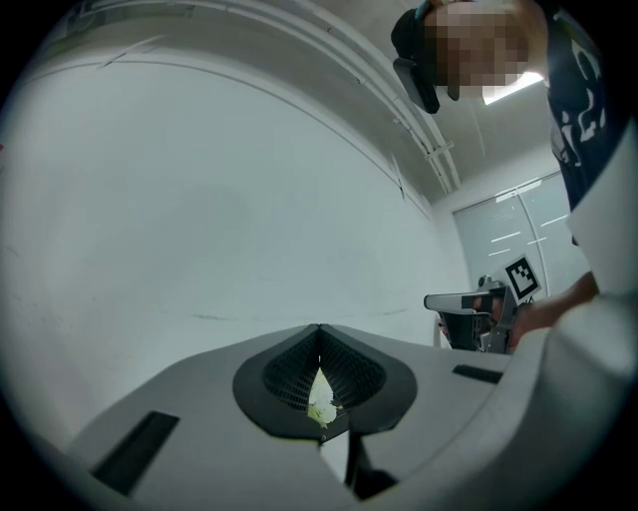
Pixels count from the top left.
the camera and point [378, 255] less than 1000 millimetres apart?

yes

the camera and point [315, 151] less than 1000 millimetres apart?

yes

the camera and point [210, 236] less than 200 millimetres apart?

no

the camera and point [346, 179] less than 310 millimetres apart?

no

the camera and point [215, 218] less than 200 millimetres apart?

no

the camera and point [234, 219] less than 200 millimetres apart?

no

